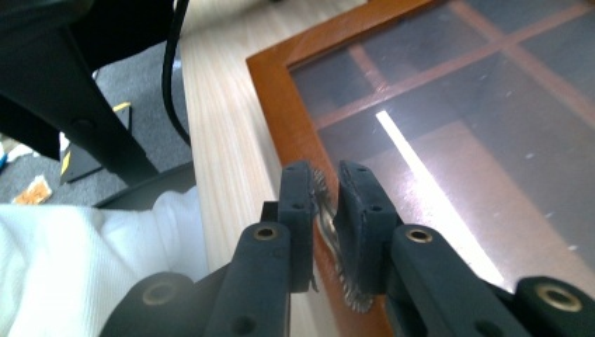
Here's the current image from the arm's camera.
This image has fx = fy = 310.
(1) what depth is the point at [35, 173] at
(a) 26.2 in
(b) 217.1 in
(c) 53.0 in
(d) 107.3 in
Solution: c
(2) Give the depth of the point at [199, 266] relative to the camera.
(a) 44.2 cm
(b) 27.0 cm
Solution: b
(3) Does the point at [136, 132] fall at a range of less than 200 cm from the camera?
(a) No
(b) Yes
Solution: b
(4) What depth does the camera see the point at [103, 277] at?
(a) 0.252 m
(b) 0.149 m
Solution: a
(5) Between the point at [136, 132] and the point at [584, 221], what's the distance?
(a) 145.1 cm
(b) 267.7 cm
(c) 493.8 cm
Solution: a
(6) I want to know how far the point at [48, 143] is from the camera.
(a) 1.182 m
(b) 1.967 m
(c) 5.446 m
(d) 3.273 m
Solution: a
